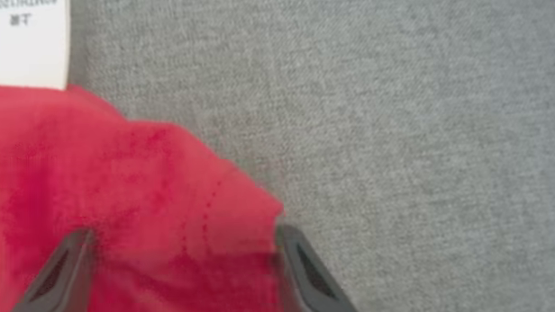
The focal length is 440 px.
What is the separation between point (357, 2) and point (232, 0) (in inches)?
1.34

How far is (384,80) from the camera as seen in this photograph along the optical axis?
0.13 meters

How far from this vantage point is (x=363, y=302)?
0.338ft

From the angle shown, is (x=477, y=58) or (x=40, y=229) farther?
(x=477, y=58)

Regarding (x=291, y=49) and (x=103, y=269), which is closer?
(x=103, y=269)

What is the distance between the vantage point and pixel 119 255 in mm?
100

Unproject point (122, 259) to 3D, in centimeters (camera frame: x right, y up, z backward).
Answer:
(-3.7, -2.4, -10.0)

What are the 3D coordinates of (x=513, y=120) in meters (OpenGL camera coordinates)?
(0.058, 0.008, -0.126)

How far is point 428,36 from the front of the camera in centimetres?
13.3

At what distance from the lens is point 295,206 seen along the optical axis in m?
0.11

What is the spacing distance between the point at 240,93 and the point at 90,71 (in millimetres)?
40

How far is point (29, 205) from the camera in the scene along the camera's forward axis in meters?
0.10

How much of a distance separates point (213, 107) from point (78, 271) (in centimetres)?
5.4

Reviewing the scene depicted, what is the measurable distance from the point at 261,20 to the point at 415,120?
4.8cm

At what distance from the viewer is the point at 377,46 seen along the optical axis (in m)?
0.13

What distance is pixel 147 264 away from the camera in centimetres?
10.0

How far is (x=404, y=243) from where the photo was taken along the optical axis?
0.360ft

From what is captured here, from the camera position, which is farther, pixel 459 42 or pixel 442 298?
pixel 459 42

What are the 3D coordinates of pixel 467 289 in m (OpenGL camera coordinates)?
(0.043, -0.031, -0.108)

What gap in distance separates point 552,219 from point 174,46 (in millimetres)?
104

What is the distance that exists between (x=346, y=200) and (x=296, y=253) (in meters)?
0.02
